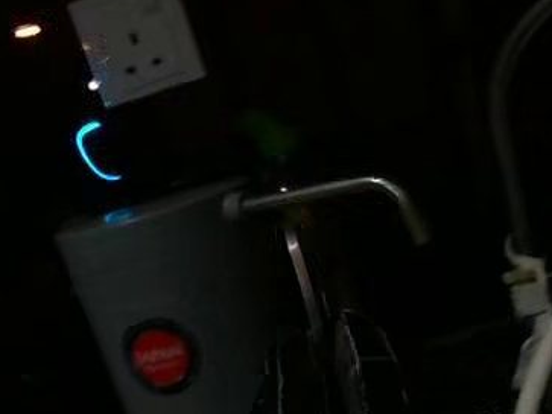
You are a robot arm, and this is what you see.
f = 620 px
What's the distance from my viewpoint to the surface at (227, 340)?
358 mm

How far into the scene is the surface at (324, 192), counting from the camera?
327 mm

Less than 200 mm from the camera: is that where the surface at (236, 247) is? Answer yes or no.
no

